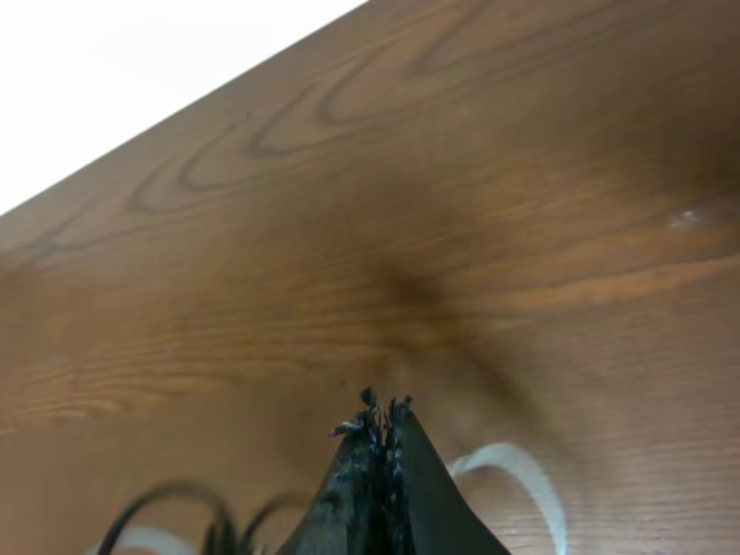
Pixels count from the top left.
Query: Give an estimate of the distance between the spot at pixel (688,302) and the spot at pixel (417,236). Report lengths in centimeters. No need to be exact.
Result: 19 cm.
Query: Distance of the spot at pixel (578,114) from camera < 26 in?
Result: Yes.
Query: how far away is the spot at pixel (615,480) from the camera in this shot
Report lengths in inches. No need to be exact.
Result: 12 in.
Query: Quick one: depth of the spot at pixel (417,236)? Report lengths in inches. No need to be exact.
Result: 16 in.
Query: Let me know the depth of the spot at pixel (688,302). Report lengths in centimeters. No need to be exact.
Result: 30 cm.
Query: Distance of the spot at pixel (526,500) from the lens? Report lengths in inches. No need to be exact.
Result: 13 in.
